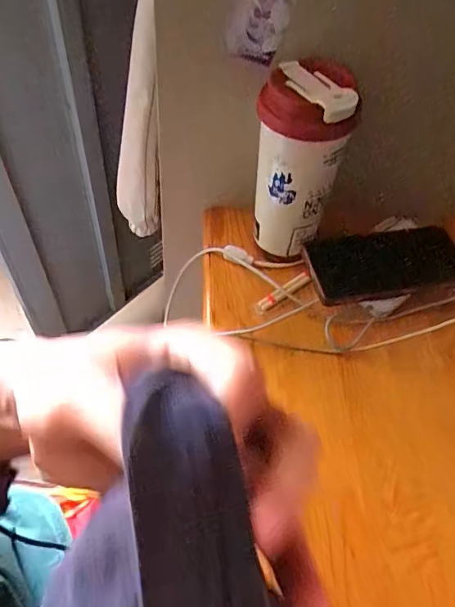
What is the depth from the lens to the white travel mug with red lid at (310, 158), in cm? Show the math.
Edge pixels: (302, 58), (297, 257)
Physical size across the view ≈ 19.9 cm
Apparent size = √((302 - 297)² + (257 - 58)²) = 199 px
Focal length ≈ 470 px
Depth = focal length × physical size / apparent size = 470 × 19.9 / 199 = 47.0 cm
